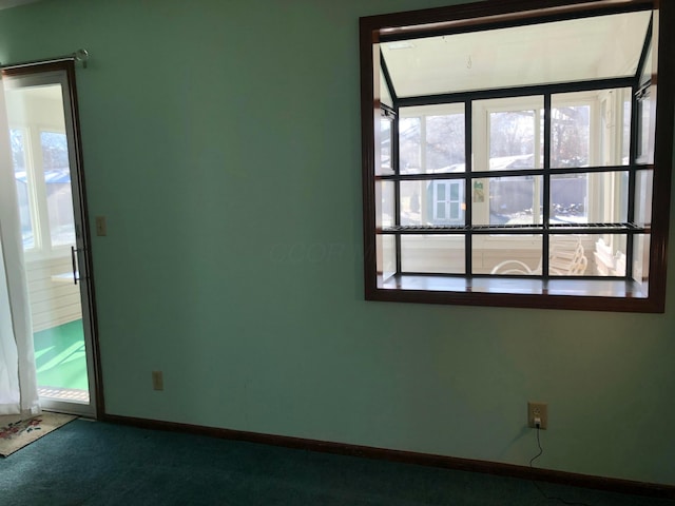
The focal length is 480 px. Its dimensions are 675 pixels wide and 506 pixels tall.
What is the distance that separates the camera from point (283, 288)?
249 cm

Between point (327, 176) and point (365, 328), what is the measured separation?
2.52 ft

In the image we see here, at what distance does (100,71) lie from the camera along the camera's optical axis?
2668 millimetres

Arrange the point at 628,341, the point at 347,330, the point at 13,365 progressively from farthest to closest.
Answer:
the point at 13,365
the point at 347,330
the point at 628,341

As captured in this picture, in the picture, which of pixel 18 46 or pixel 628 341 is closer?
pixel 628 341

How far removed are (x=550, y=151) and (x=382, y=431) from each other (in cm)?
161

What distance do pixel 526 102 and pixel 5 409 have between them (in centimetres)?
349

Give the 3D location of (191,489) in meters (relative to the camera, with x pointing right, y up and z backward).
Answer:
(-0.67, -1.09, -2.21)

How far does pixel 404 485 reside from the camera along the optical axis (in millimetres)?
2193

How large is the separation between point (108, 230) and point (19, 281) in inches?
25.8

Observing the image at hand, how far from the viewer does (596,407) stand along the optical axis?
2109 millimetres

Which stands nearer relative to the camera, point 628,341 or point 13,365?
point 628,341

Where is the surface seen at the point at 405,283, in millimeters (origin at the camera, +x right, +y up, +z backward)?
(346, -153, -2451)

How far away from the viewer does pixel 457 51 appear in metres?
2.42

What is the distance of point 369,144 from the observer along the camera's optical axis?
2.25 meters

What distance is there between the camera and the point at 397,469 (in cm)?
232

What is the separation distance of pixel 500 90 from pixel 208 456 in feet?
7.89

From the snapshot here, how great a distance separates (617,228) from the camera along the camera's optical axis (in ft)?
6.88

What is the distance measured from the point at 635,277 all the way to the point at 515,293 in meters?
0.63

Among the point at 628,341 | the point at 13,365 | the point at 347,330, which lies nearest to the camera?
the point at 628,341

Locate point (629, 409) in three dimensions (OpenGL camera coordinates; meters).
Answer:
(1.26, -0.67, -2.07)

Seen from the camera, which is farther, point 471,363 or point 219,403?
point 219,403

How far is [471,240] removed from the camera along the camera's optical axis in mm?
2561
